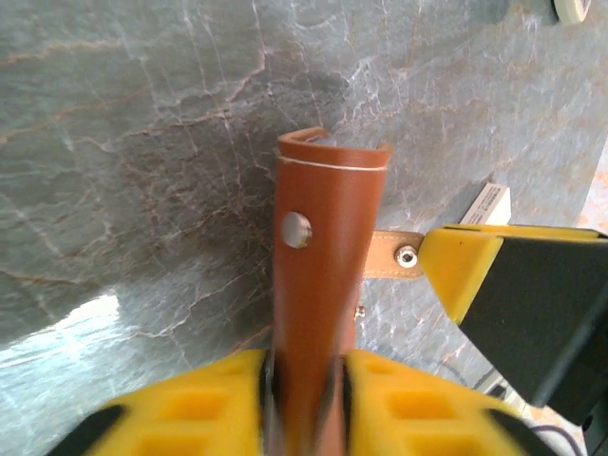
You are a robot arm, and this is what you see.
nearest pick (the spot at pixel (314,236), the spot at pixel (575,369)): spot at pixel (314,236)
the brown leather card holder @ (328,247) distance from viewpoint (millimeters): 74
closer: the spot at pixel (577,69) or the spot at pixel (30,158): spot at pixel (30,158)
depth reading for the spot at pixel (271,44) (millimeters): 114
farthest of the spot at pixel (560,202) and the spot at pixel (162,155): spot at pixel (560,202)
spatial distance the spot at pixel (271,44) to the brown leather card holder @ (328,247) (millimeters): 73
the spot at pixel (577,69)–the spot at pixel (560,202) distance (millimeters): 156
